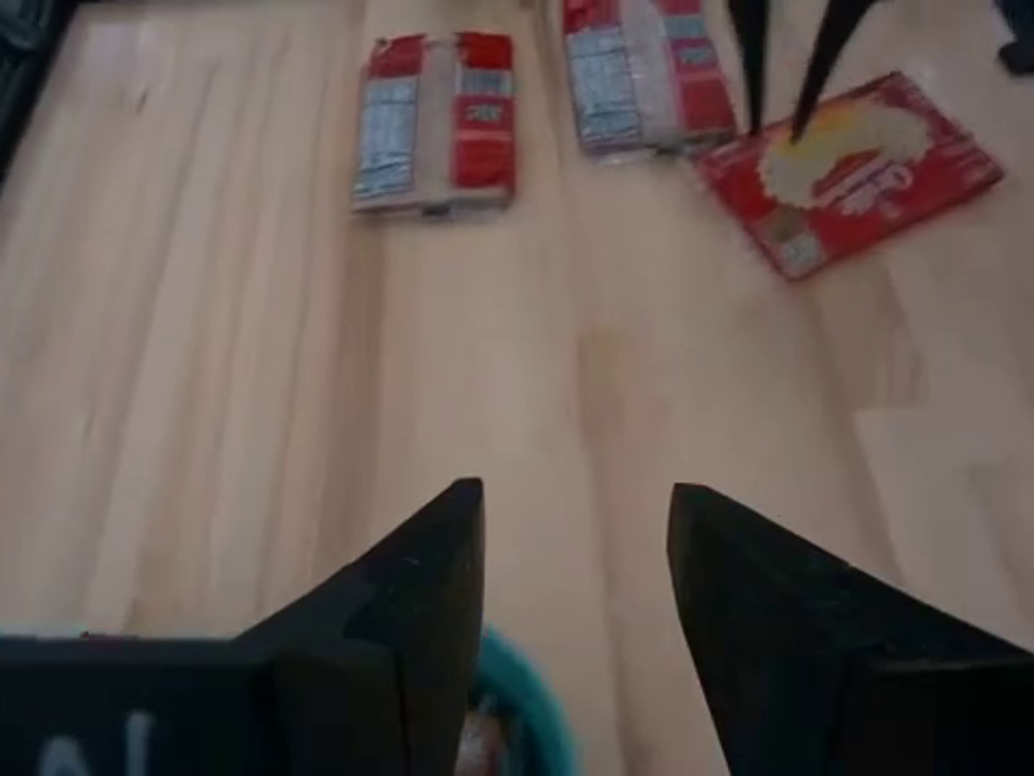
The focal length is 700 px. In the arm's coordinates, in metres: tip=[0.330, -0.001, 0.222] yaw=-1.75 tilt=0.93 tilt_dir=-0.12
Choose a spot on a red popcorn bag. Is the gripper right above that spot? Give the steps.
Red popcorn bag: at (886, 162)
Going straight down, the gripper lands at: (591, 726)
Error right in the picture ~ 0.195 m
Error up in the picture ~ 0.307 m
Picture right, in the arm's axes = (cos(yaw), sin(yaw)) = (cos(-1.75), sin(-1.75)) = (-0.178, -0.984)
Picture up, in the arm's axes = (-sin(yaw), cos(yaw)) = (0.984, -0.178)
Move = error right * picture right + error up * picture up = 0.195 * (-0.178, -0.984) + 0.307 * (0.984, -0.178) = (0.267, -0.247) m
New position = tip + move = (0.330, -0.001) + (0.267, -0.247) = (0.597, -0.248) m
Length of the move = sqrt(0.267**2 + (-0.247)**2) = 0.364 m
Lined up (within 0.02 m)? 0.364 >= 0.02, so no
